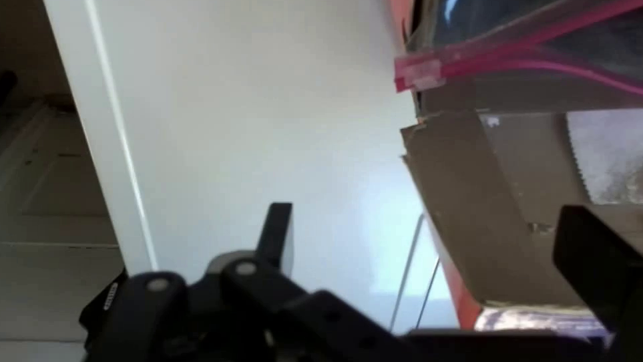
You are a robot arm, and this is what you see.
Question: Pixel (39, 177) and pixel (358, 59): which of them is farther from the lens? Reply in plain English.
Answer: Pixel (39, 177).

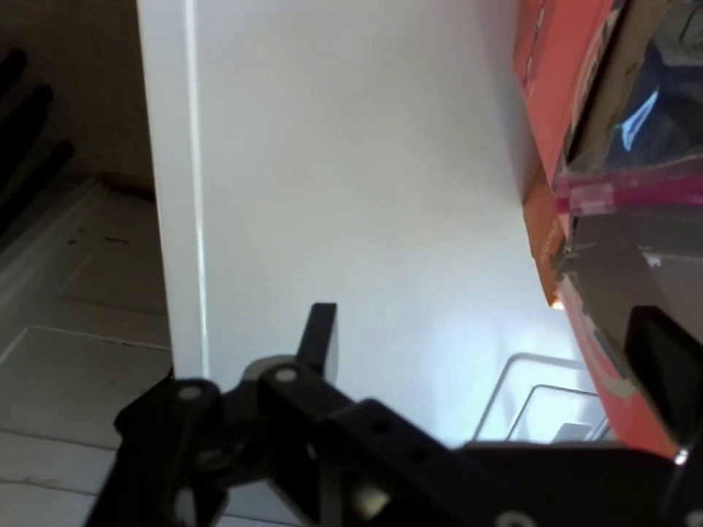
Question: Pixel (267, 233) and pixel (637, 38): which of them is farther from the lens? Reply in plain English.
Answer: Pixel (267, 233).

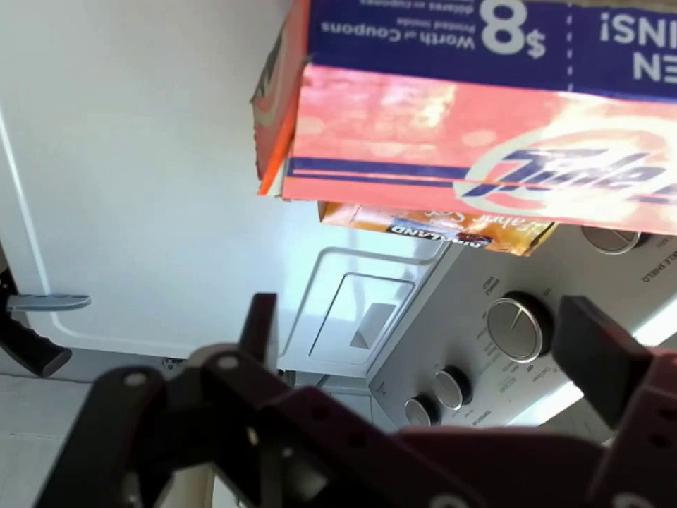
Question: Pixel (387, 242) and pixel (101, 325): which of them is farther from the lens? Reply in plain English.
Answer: Pixel (101, 325).

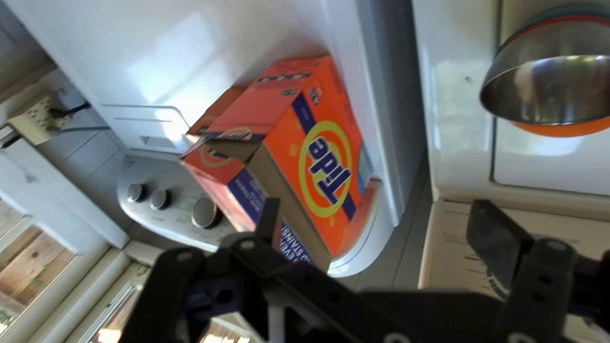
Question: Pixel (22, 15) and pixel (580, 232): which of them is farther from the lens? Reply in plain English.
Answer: Pixel (22, 15).

